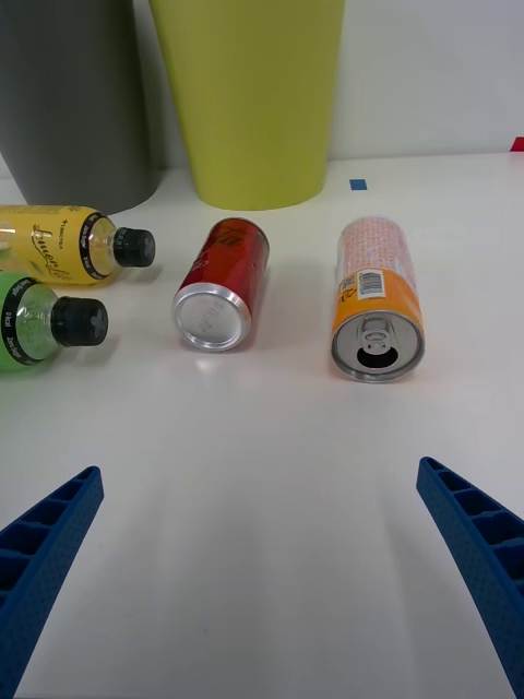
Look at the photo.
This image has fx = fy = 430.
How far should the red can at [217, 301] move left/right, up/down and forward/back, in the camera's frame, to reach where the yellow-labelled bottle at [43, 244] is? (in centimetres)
left 14.3 cm; up 5.4 cm; forward 7.2 cm
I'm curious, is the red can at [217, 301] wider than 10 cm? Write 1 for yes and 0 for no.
0
